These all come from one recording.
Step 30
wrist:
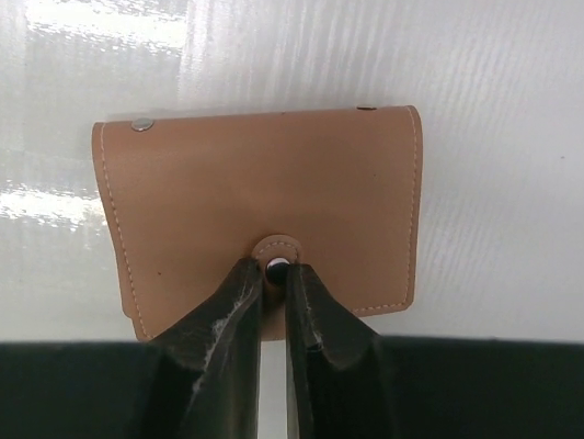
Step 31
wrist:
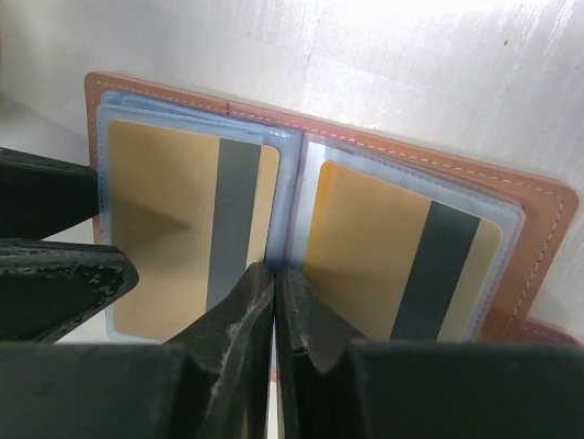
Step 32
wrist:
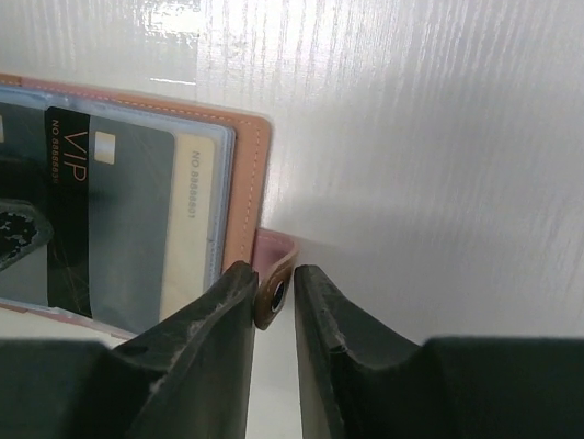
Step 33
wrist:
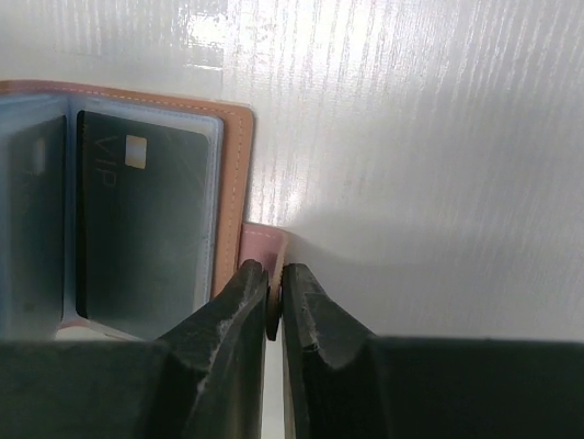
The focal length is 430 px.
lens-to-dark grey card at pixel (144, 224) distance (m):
0.144
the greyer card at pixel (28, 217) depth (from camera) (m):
0.131
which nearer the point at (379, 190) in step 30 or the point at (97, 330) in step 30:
point at (379, 190) in step 30
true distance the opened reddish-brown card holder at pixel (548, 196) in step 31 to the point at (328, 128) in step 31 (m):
0.061
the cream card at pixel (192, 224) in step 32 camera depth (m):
0.164
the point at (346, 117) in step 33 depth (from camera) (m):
0.140
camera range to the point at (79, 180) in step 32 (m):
0.160
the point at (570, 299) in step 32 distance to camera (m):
0.163
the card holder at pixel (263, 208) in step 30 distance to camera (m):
0.135
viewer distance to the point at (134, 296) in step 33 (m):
0.151
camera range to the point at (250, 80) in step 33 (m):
0.143
